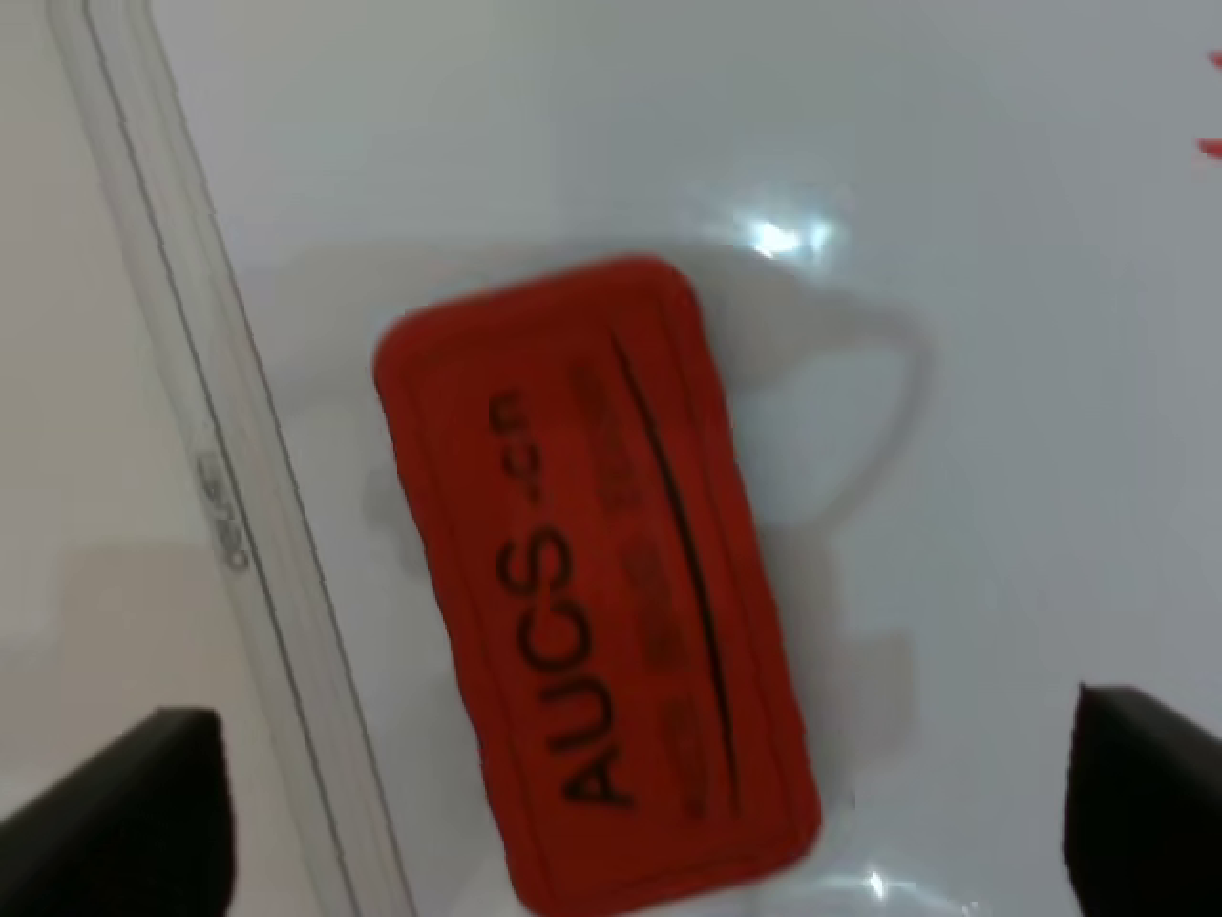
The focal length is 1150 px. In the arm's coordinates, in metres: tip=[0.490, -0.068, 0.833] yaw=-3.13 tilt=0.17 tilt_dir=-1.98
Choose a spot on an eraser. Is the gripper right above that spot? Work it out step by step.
Eraser: pixel (594, 595)
Going straight down, the gripper lands at: (602, 539)
Gap right in the picture ≈ -0.002 m
Gap up in the picture ≈ -0.010 m
Picture right, in the arm's axes = (cos(yaw), sin(yaw)) = (cos(-3.13), sin(-3.13)) = (-1.000, -0.012)
Picture up, in the arm's axes = (-sin(yaw), cos(yaw)) = (0.012, -1.000)
Move = gap right × picture right + gap up × picture up = -0.002 × (-1.000, -0.012) + (-0.010) × (0.012, -1.000) = (0.002, 0.010) m
New position = tip + move = (0.490, -0.068) + (0.002, 0.010) = (0.492, -0.058) m
Distance to move = √(0.002² + 0.010²) = 0.010 m
Lined up (within 0.02 m)? 0.010 < 0.02, so yes
